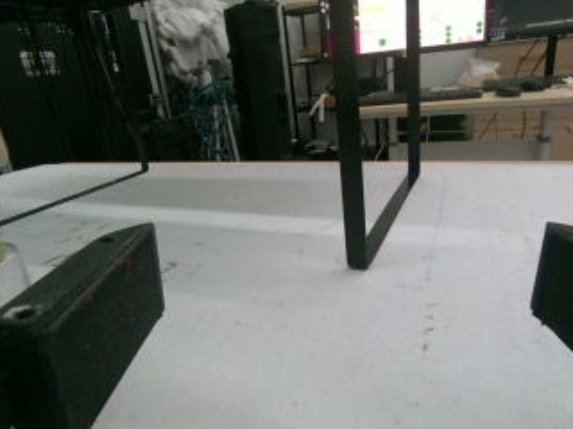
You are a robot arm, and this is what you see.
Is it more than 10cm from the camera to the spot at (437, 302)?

yes

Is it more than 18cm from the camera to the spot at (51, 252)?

yes

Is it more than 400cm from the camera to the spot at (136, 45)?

no

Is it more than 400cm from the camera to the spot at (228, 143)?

no

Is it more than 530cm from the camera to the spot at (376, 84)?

no

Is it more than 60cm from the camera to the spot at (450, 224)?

no

